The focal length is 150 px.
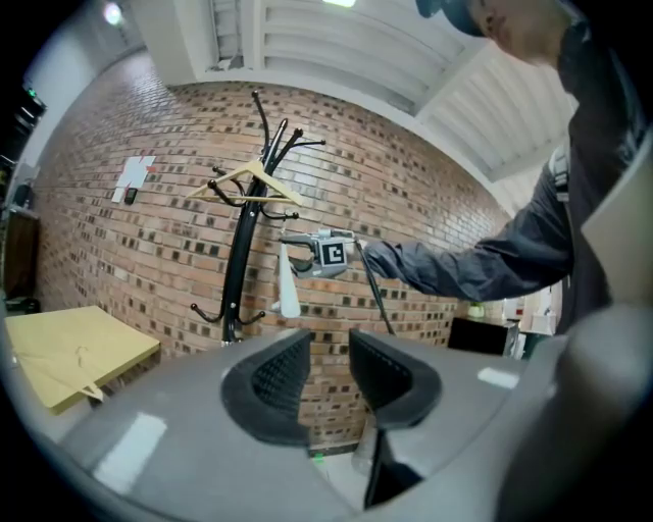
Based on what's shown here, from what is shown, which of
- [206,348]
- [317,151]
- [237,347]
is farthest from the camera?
[317,151]

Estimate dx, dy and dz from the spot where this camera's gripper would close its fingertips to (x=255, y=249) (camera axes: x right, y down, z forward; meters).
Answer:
(-0.318, -0.094, 0.517)

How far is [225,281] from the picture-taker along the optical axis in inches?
14.28

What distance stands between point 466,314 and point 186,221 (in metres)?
1.888

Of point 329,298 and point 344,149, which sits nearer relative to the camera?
point 329,298

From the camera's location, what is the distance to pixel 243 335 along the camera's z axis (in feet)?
1.912

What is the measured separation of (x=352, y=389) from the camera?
67.2 centimetres

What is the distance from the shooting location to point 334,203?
729 millimetres

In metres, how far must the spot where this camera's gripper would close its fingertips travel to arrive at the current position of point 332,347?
0.669

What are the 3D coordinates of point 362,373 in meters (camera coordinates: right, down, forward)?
(0.025, 0.082, 0.093)

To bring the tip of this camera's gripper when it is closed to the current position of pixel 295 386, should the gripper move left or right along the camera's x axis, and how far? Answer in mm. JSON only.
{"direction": "left", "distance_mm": 31}

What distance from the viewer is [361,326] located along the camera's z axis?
711 mm

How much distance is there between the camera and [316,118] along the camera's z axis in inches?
29.57

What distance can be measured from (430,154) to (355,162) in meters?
0.760

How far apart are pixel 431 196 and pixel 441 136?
0.888 m

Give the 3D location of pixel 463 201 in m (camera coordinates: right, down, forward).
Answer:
(1.176, -0.496, 1.025)

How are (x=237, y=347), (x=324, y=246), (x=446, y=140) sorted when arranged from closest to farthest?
1. (x=237, y=347)
2. (x=324, y=246)
3. (x=446, y=140)

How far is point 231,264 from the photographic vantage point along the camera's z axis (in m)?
0.367

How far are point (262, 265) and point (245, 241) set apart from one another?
0.267 metres

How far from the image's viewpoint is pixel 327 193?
0.726 m

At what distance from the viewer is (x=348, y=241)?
0.346 metres

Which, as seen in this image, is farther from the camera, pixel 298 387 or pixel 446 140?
pixel 446 140

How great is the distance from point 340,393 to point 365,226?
88.8 cm

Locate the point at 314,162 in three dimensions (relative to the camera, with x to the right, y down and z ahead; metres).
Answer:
(-0.066, -0.502, 0.724)

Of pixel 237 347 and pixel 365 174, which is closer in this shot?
pixel 237 347

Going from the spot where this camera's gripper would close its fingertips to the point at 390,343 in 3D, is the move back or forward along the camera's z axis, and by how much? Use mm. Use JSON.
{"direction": "back", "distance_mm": 25}

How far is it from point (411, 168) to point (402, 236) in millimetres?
519
